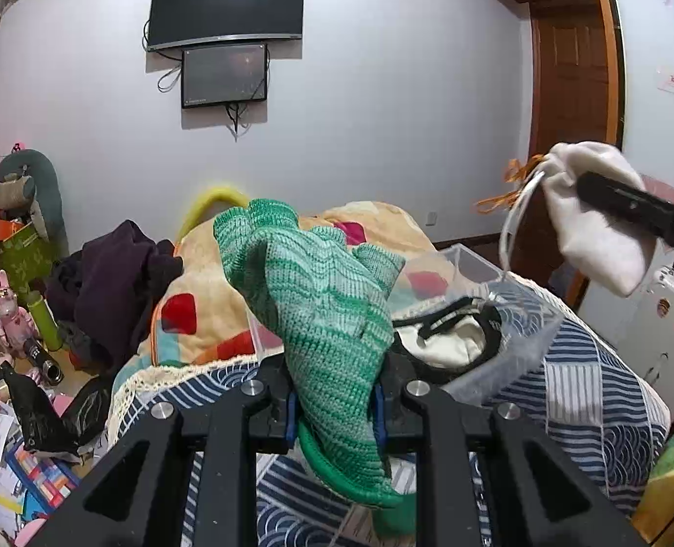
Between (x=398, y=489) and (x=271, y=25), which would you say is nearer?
(x=398, y=489)

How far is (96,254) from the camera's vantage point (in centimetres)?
54.3

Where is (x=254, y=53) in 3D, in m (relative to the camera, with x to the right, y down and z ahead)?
(-0.374, -0.976, 1.040)

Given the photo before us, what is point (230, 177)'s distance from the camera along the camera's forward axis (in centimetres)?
135.7

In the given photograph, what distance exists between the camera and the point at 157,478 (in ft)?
0.143

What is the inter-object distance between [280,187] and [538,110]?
1.968 meters

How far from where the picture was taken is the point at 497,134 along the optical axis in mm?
1770

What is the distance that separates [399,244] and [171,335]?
604 millimetres

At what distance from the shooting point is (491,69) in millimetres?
1510

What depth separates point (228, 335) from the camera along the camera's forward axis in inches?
21.27

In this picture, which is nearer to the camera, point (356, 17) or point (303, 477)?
point (303, 477)

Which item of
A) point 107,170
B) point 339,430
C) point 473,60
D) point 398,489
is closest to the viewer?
point 339,430

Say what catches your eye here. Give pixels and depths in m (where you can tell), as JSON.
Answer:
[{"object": "green knitted glove", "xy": [321, 311], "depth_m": 0.082}, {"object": "clear bin", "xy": [497, 325]}]

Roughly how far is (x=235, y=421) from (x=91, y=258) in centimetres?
73.6

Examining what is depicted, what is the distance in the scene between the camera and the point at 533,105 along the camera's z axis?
5.405 feet

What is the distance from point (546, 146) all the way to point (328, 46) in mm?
1673

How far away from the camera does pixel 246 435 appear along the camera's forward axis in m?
0.063

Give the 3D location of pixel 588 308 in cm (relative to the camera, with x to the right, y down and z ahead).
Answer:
(123.0, 19.5, 108.2)
